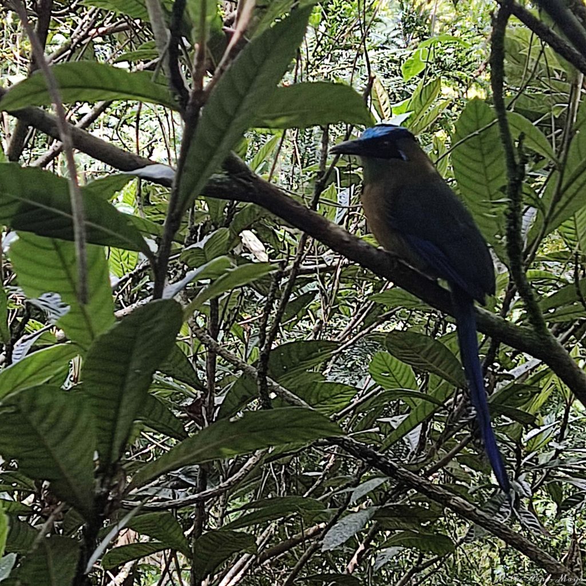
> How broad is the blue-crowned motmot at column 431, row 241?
8.6 cm.
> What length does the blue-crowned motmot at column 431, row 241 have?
40.0 cm.
